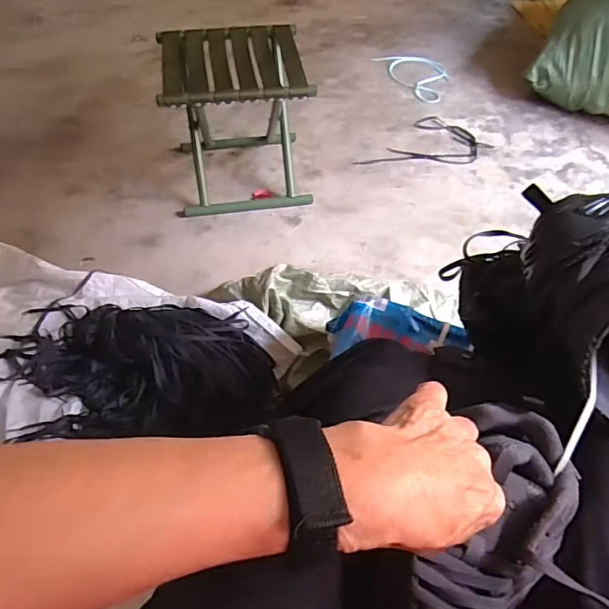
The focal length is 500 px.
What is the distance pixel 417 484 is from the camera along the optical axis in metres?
0.219

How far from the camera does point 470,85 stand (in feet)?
4.976

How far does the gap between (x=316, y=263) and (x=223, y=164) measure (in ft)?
1.367

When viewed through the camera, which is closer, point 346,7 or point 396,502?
point 396,502

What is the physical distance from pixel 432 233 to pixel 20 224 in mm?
963

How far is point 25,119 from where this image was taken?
1404 millimetres

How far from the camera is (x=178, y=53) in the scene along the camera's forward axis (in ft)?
3.486

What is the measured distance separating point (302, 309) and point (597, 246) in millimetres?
563

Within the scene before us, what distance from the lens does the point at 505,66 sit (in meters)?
1.614

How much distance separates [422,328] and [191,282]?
0.507m

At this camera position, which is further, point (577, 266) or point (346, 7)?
point (346, 7)

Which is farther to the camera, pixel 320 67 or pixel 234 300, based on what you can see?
pixel 320 67

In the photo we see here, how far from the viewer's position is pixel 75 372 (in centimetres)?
85.7

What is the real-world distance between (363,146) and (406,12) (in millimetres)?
816

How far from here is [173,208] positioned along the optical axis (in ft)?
3.876

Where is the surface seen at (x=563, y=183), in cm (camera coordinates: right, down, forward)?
(66.6, -31.2, 127.9)

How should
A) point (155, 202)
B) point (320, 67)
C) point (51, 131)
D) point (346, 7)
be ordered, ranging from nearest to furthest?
point (155, 202), point (51, 131), point (320, 67), point (346, 7)

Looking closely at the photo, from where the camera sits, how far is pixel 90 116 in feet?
4.688

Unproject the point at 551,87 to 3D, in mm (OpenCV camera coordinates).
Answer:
(712, -625, 1432)

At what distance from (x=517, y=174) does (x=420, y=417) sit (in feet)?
3.945

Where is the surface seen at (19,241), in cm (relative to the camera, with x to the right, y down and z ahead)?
(-63.8, -14.2, 111.5)

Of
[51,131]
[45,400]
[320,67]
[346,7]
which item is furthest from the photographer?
[346,7]

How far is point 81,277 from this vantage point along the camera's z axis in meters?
1.017
